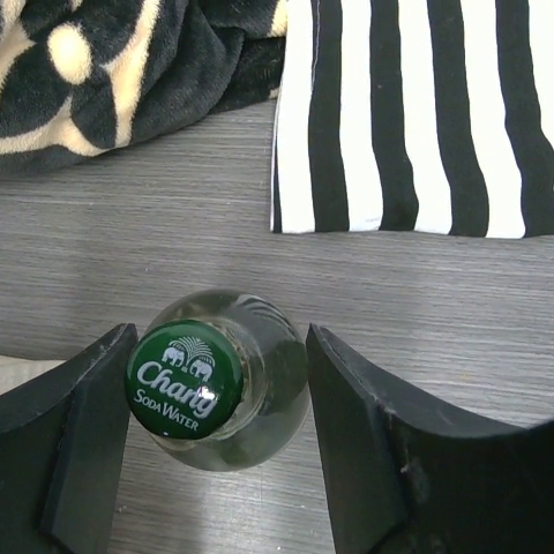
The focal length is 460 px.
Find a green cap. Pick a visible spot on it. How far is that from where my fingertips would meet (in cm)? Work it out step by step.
Where the fingertips would meet: at (221, 336), depth ≈ 14.9 cm
Green cap: at (184, 380), depth ≈ 10.9 cm
Ahead = object depth - fingertip depth = 10.9 - 14.9 = -4.0 cm
Right of the fingertips ≈ -0.8 cm
Down from the fingertips ≈ 0.6 cm
Distance = sqrt(ahead^2 + right^2 + down^2) = sqrt((-4.0)^2 + (-0.8)^2 + 0.6^2) = 4.1 cm
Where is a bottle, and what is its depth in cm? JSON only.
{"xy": [217, 380], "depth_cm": 10.9}
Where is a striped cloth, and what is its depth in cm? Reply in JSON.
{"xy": [435, 115], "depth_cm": 26.6}
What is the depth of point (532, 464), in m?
0.042
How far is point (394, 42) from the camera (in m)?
0.278
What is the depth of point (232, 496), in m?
0.249
